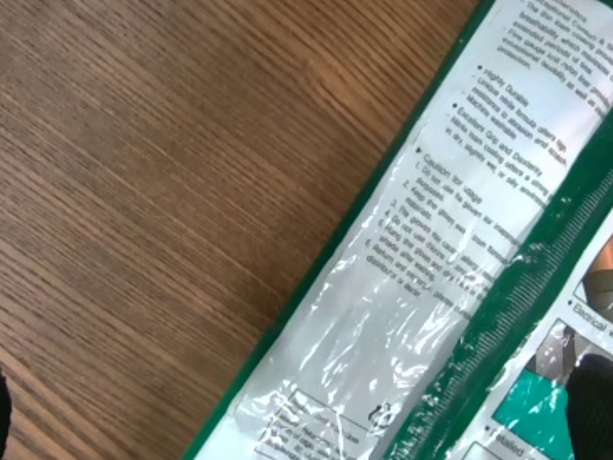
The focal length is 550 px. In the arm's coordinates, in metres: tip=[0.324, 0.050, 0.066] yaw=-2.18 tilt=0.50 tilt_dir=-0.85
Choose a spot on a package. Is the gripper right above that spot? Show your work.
Package: pixel (578, 198)
Going straight down, the gripper lands at: (255, 310)
Gap right in the image ≈ 0.103 m
Gap up in the image ≈ 0.036 m
Image right, in the arm's axes = (cos(yaw), sin(yaw)) = (cos(-2.18), sin(-2.18)) = (-0.572, -0.820)
Image up, in the arm's axes = (-sin(yaw), cos(yaw)) = (0.820, -0.572)
Move = gap right * image right + gap up * image up = 0.103 * (-0.572, -0.820) + 0.036 * (0.820, -0.572) = (-0.029, -0.105) m
New position = tip + move = (0.324, 0.050) + (-0.029, -0.105) = (0.295, -0.055) m
Distance to move = sqrt((-0.029)^2 + (-0.105)^2) = 0.109 m
Lined up (within 0.02 m)? 0.109 >= 0.02, so no
